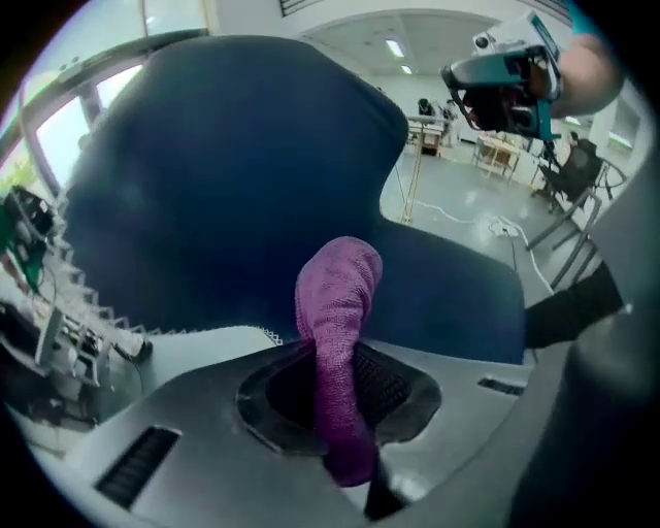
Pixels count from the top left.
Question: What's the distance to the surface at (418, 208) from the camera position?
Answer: The surface at (418, 208) sits 107.2 cm from the camera.

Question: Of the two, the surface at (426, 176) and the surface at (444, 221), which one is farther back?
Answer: From the camera's viewpoint, the farther of the surface at (426, 176) and the surface at (444, 221) is the surface at (426, 176).

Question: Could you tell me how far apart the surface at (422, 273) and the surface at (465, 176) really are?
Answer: The Euclidean distance from the surface at (422, 273) to the surface at (465, 176) measures 212.3 cm.

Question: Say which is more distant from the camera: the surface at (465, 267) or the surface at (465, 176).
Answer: Of the surface at (465, 267) and the surface at (465, 176), the camera is farther from the surface at (465, 176).

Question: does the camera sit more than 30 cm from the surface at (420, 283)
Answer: no

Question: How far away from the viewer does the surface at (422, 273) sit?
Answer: The range from the camera to the surface at (422, 273) is 26.1 cm.

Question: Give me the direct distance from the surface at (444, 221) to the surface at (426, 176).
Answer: Taking depth into account, the surface at (444, 221) and the surface at (426, 176) are 83.7 cm apart.

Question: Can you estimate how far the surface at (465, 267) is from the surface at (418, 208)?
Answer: From the surface at (418, 208) to the surface at (465, 267) it is 100.6 cm.

